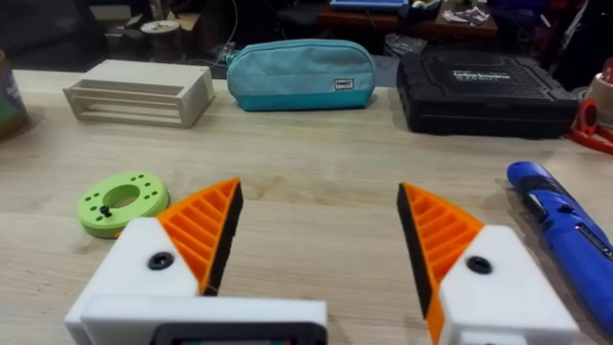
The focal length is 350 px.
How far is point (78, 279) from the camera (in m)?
0.324
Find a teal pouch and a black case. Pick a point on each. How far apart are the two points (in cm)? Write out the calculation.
Teal pouch: pixel (302, 72), depth ≈ 54.7 cm
Black case: pixel (484, 86), depth ≈ 50.4 cm
Gap in the image plane ≈ 26.5 cm
Depth gap = 54.7 − 50.4 = 4.3 cm
Distance = √(gap in the image plane² + depth gap²) = √(26.5² + 4.3²) = 26.8 cm
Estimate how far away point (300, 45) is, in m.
0.539
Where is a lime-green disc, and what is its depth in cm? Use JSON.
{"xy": [120, 201], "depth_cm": 39.9}
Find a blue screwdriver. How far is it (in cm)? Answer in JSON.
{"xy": [565, 225], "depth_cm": 33.1}
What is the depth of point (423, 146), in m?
0.496
